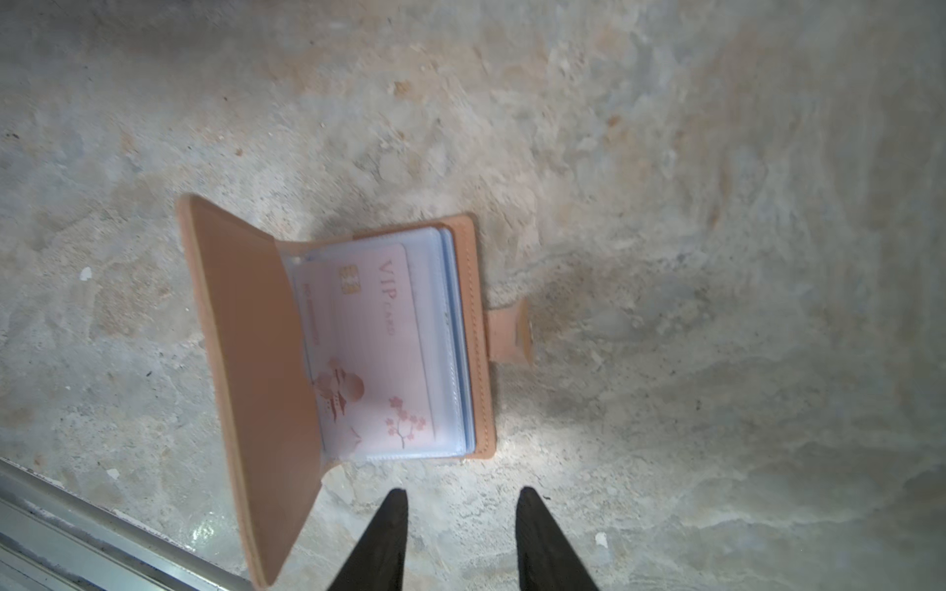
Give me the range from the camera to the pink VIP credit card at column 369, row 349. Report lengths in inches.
6.1 inches.
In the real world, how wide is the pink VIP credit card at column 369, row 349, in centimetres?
5.4 centimetres.
